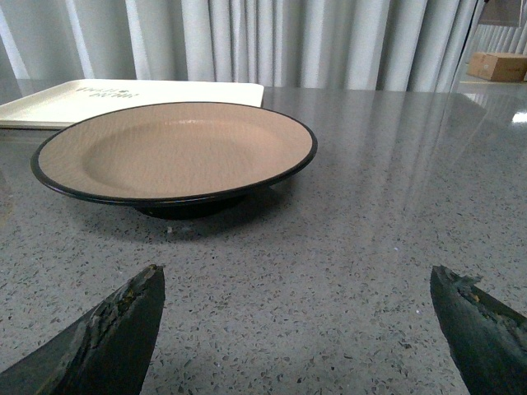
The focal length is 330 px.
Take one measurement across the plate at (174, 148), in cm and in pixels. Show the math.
Physical size ≈ 19.6 cm
Opposite edges: (31, 168), (315, 154)
Size in pixels = √((315 − 31)² + (168 − 154)²) = 284 px
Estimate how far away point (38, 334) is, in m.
0.16
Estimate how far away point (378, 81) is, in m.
0.71
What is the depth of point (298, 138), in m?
0.29
